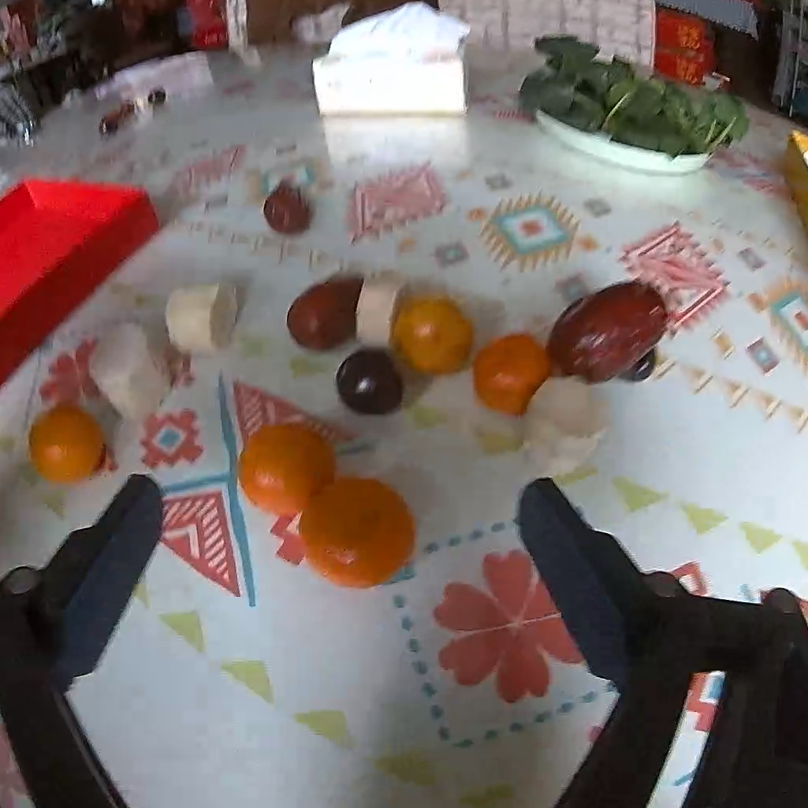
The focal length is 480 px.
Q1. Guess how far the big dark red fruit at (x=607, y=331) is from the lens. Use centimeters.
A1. That's 14.9 centimeters.

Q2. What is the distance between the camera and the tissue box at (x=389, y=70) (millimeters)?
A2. It's about 375 millimeters away.

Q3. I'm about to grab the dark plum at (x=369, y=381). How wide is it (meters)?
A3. Something like 0.027 meters.

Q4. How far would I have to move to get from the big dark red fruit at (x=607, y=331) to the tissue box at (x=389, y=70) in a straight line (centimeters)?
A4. It comes to 33.2 centimeters.

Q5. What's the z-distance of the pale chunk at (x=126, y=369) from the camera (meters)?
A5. About 0.198 meters from the camera.

